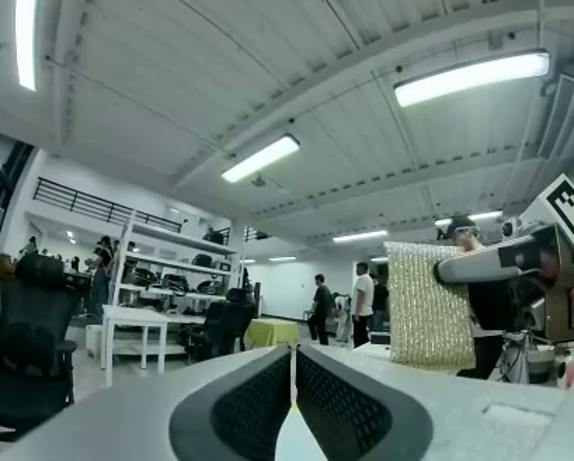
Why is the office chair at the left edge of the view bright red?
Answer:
It isn't red; it's black.
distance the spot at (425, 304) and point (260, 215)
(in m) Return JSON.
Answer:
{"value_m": 4.87}
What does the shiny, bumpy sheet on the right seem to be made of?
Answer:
Bubble wrap or similar padded plastic
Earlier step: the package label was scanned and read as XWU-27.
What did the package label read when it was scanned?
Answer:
The package label read XWU-27.
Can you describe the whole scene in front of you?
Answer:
You are in a large, white indoor workspace with long bright lights on the ceiling. There are black office chairs and a white shelving unit on the left, and several people standing further back. A gripper's dark textured fingers are in front, and a shiny, bumpy sheet is held up on the right.
